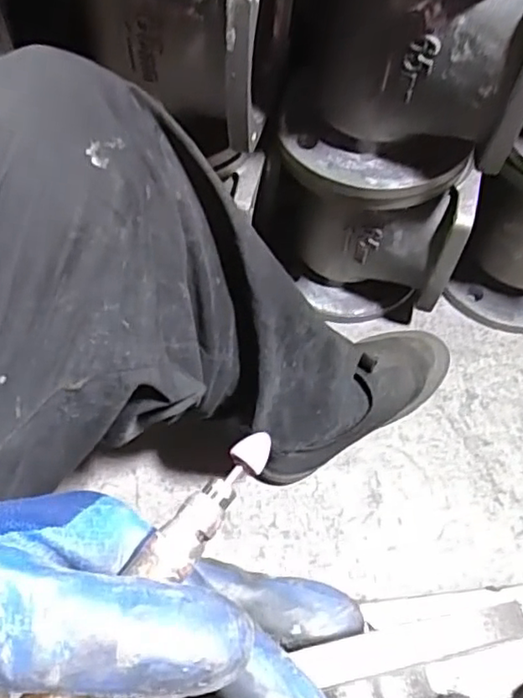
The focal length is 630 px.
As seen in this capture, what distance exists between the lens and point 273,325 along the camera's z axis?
1.309 feet

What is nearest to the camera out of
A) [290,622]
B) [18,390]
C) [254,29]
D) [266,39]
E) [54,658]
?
[54,658]

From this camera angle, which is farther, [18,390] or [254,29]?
[254,29]

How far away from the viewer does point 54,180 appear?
0.825 ft

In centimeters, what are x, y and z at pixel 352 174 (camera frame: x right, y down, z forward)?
(7.5, -14.6, 54.9)

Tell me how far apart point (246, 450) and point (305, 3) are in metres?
0.483

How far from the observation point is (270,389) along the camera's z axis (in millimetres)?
440

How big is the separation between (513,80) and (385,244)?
0.652 feet

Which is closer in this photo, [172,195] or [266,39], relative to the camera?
[172,195]

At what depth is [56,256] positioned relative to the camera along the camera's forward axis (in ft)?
0.847

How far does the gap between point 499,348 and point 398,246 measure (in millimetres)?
181

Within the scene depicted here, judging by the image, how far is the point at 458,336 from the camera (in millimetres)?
711

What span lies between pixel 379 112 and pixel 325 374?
212 millimetres

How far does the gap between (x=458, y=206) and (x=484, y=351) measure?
19.8 cm

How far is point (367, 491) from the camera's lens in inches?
24.62

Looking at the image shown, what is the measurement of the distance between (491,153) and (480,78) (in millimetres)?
64

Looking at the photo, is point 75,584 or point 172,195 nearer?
point 75,584

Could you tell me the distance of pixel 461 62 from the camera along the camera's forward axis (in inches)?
17.50

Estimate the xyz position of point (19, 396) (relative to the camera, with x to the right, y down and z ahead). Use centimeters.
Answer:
(-10.7, 2.1, 27.2)

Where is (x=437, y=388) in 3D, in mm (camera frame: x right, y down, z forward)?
(181, 43, 675)

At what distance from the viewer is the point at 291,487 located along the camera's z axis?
62.4 centimetres

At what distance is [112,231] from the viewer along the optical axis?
10.71 inches

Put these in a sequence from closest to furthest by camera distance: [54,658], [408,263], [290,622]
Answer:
[54,658], [290,622], [408,263]
